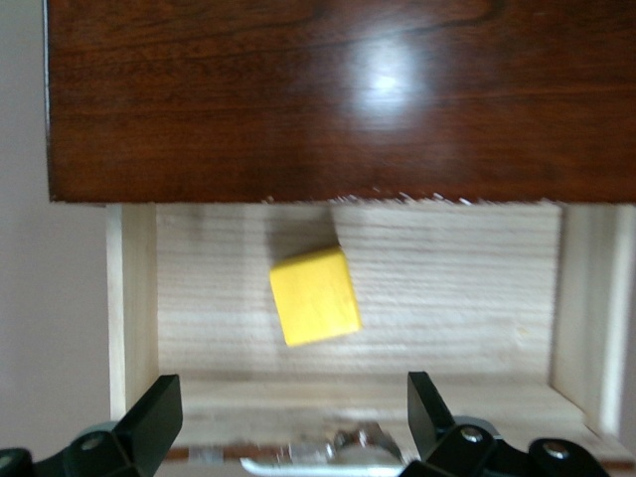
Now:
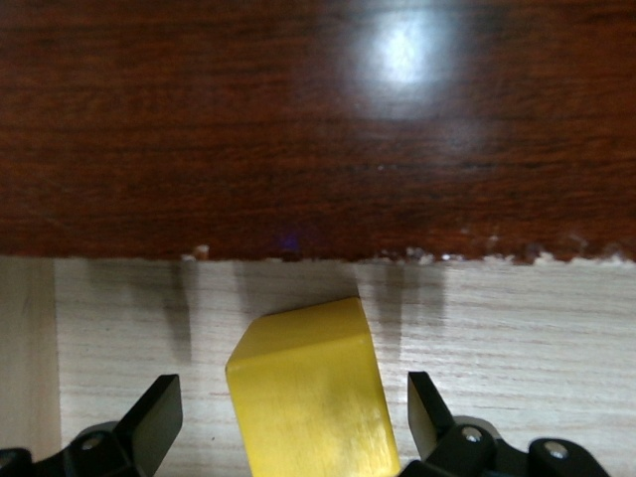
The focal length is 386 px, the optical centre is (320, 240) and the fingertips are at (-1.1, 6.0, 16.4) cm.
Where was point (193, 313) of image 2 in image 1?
[240, 258]
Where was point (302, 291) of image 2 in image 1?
[306, 242]
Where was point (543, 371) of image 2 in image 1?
[451, 289]
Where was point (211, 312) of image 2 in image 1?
[251, 257]
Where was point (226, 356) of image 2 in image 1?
[260, 283]
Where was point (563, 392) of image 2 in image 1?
[464, 302]
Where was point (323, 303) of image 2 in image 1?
[317, 248]
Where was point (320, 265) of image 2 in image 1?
[316, 227]
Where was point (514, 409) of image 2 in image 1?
[435, 314]
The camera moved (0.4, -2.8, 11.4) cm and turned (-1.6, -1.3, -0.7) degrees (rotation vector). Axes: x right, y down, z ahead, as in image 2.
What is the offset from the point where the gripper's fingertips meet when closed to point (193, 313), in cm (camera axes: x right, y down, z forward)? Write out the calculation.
Match in image 1: (240, 258)
Lens distortion: small
With the camera's turn undone = (240, 258) rotated by (1.6, 1.3, 0.7) degrees = (249, 246)
Shift in y = 246 - 313 = -67 px
Pixels from centre = 246 - 240 = 6 px
Depth = (focal length × move down - pixels from centre × move ahead) / shift = (386 × (-2.8) - 6 × 11.4) / (-67) = (-1080.8 - 68.4) / (-67) = -1149.2 / (-67) = 17.2 cm
Right of the camera = (x - centre x) × depth / focal length = (193 - 320) × 17.2 / 386 = -5.7 cm
Down from the camera = (y - centre y) × depth / focal length = (313 - 240) × 17.2 / 386 = 3.3 cm
Offset = (right, down, depth) - fingertips = (-5.7, 3.3, 17.2) - (-1.1, 6.0, 16.4) = (-4.6, -2.7, 0.8) cm
Between the fingers? no
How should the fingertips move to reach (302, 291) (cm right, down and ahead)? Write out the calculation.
Match in image 1: (306, 242)
Lens distortion: small
With the camera's turn undone = (306, 242) rotated by (1.6, 1.3, 0.7) degrees = (315, 231)
Shift in y = 231 - 291 = -60 px
Pixels from centre = 231 - 240 = -9 px
Depth = (focal length × move down - pixels from centre × move ahead) / shift = (386 × (-2.8) - (-9) × 11.4) / (-60) = (-1080.8 - (-102.6)) / (-60) = -978.2 / (-60) = 16.3 cm
Right of the camera = (x - centre x) × depth / focal length = (302 - 320) × 16.3 / 386 = -0.8 cm
Down from the camera = (y - centre y) × depth / focal length = (291 - 240) × 16.3 / 386 = 2.2 cm
Offset = (right, down, depth) - fingertips = (-0.8, 2.2, 16.3) - (-1.1, 6.0, 16.4) = (0.3, -3.8, -0.1) cm
Between the fingers? no
